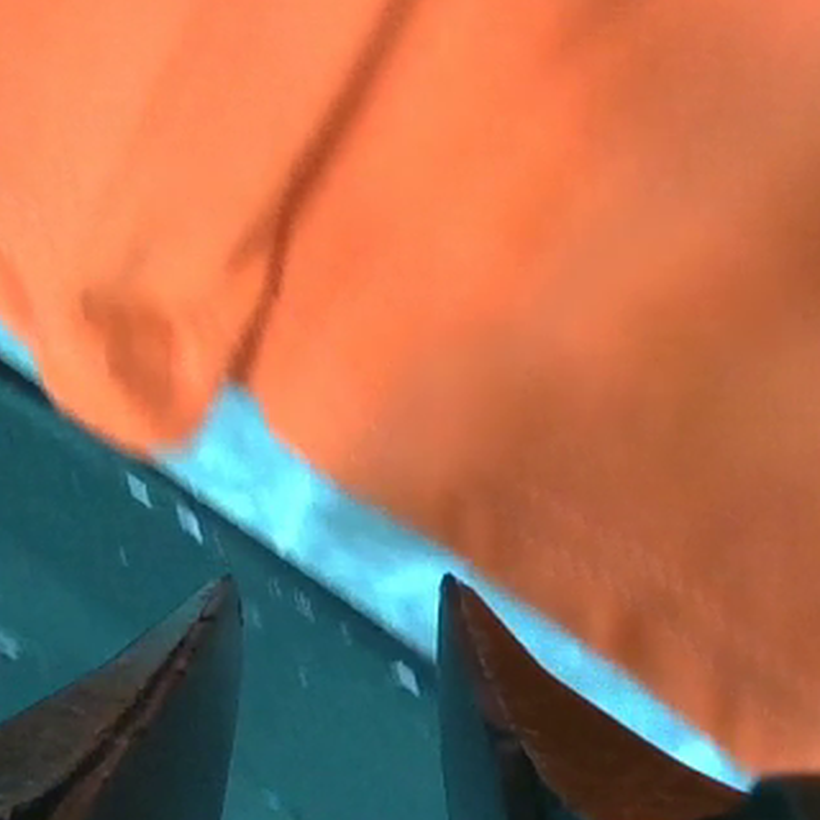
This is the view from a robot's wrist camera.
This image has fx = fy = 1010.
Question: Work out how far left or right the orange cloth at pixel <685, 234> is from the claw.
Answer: Right: 44 millimetres.

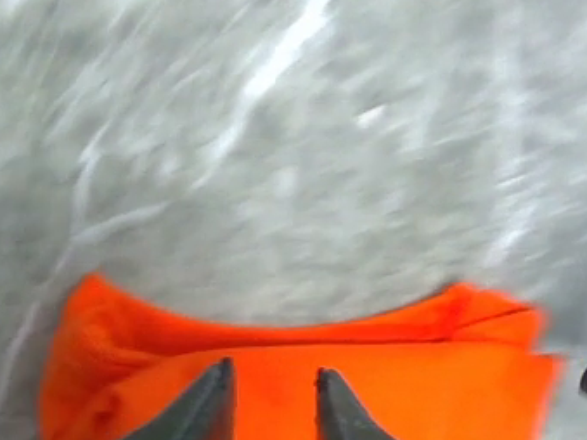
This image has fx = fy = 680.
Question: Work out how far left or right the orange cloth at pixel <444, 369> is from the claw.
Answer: Right: 65 millimetres.

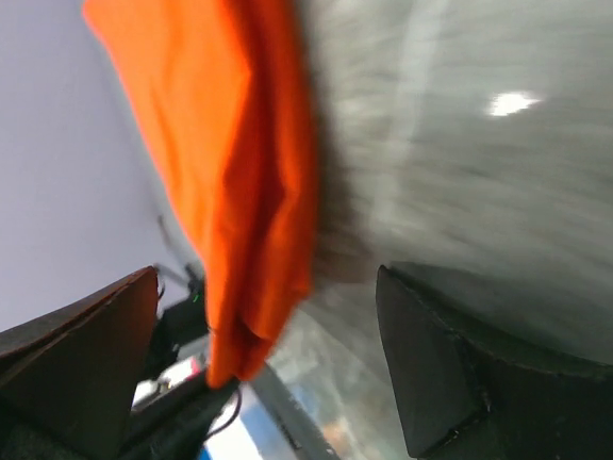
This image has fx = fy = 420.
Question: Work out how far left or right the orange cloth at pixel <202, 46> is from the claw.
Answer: Left: 24 millimetres.

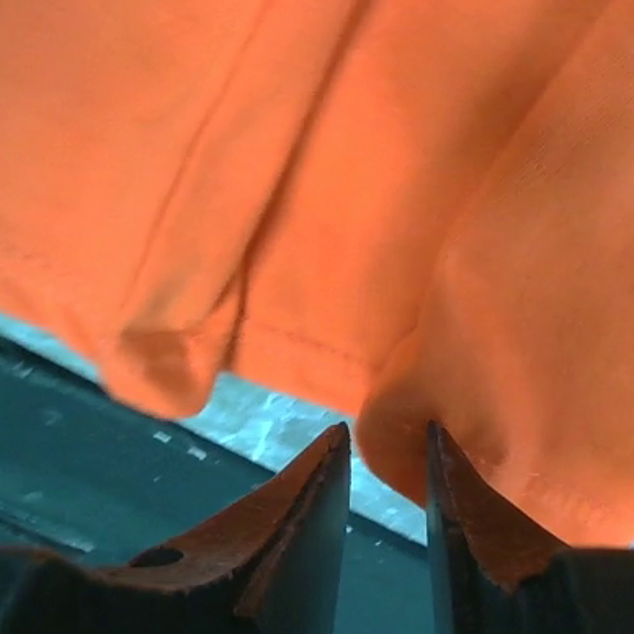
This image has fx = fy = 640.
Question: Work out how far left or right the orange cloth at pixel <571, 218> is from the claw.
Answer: Right: 37 millimetres.

